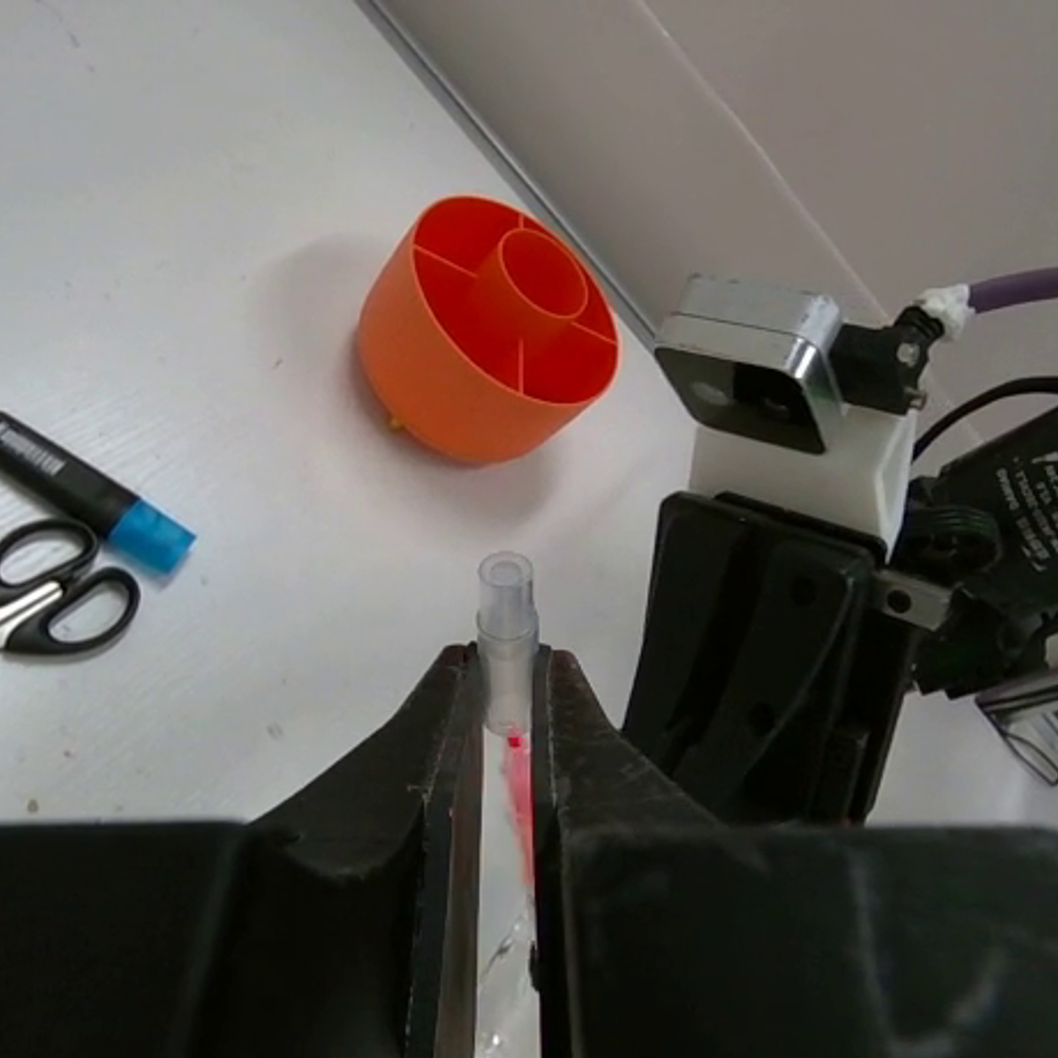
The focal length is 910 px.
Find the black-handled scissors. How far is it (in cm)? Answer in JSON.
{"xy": [14, 616], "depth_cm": 38.8}
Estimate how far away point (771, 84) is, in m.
0.680
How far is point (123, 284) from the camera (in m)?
0.490
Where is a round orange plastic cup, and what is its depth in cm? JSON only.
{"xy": [485, 339], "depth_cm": 52.6}
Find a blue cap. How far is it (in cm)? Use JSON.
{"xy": [146, 535], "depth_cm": 42.7}
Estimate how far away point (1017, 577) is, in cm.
26.8
